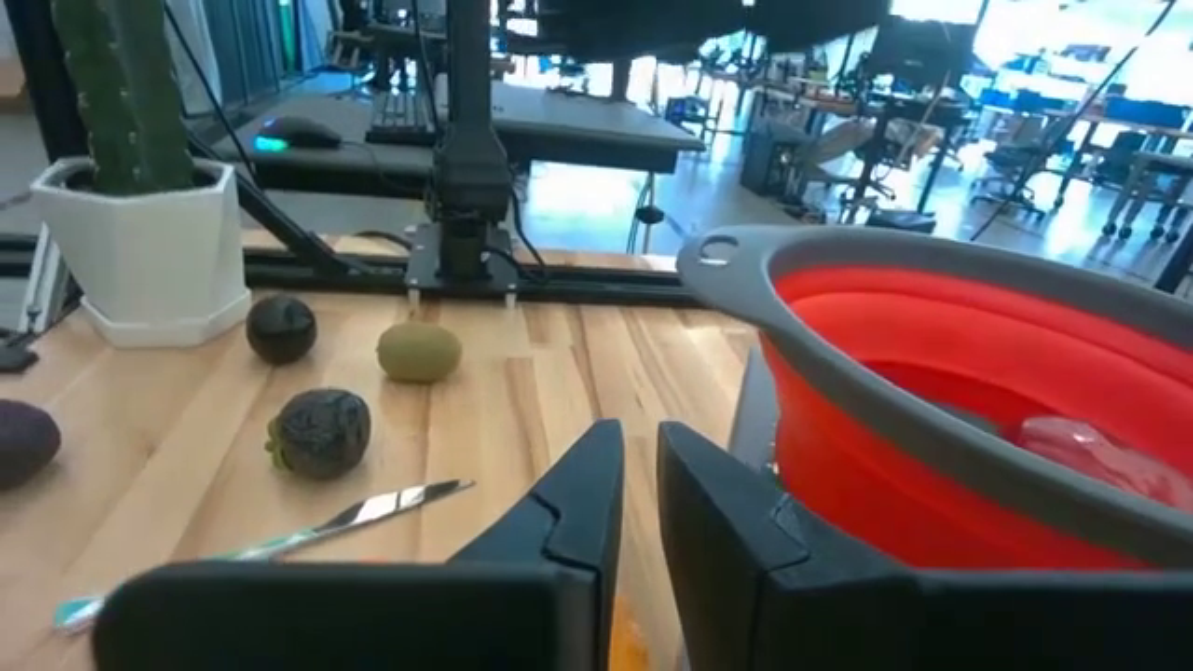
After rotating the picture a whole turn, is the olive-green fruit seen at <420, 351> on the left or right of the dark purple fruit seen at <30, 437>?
right
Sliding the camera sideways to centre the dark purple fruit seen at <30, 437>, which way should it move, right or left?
left
